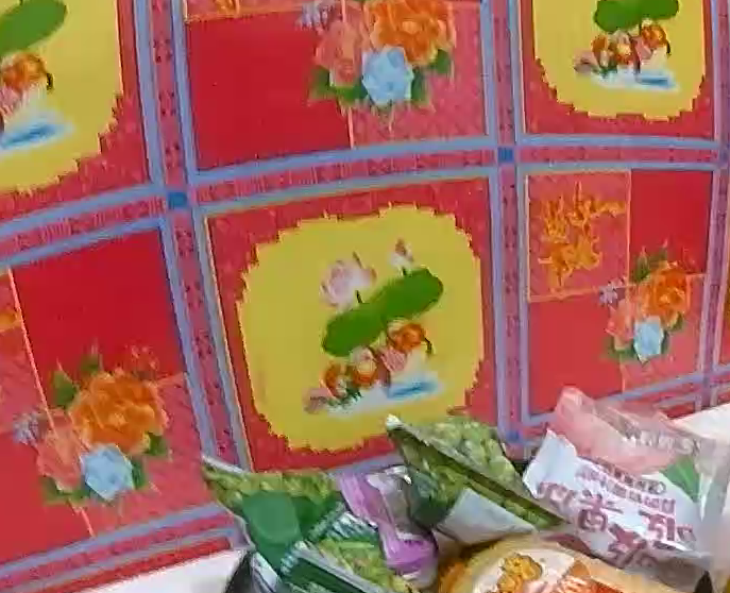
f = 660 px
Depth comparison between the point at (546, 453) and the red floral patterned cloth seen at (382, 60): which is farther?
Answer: The red floral patterned cloth seen at (382, 60)
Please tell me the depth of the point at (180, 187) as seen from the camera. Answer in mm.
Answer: 257mm
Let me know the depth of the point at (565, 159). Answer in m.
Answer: 0.31m
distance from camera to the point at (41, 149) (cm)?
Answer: 23cm
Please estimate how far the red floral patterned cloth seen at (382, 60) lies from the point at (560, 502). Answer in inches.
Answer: 8in
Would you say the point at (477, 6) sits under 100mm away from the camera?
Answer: No
